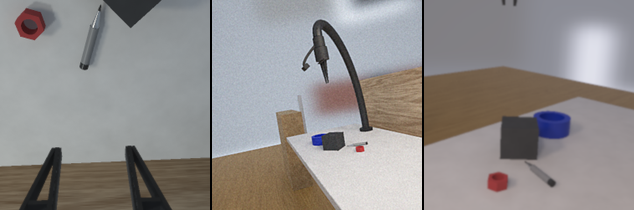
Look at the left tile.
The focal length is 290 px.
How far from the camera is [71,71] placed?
1.637ft

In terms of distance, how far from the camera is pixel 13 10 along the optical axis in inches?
16.89

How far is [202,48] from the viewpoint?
1.576ft

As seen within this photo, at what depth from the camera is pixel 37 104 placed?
1.774 ft

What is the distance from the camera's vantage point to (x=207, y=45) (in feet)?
1.567

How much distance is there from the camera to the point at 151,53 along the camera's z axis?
48.4cm

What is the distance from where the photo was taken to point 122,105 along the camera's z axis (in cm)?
55.0

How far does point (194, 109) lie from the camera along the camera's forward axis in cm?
56.3

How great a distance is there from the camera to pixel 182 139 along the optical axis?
61.2 cm
